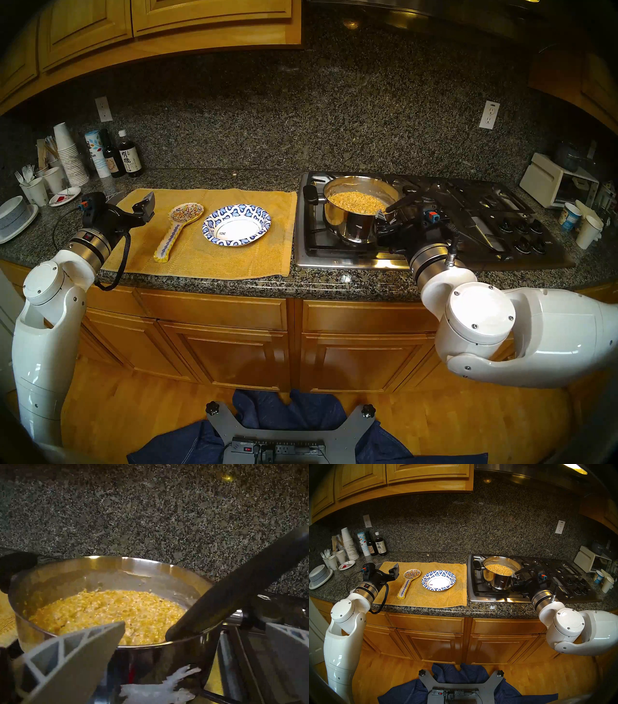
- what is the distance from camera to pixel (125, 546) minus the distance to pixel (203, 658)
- 50.5 cm
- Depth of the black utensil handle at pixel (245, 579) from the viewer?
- 8.6 cm
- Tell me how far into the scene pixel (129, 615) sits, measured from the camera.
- 24.3 cm
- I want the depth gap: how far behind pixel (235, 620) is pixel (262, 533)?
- 36.4 cm
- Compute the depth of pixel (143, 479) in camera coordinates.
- 58.0 cm
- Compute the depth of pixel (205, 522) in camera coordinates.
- 58.4 cm
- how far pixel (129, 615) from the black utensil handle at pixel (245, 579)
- 17.5 cm
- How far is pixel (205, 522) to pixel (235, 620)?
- 45.0 cm
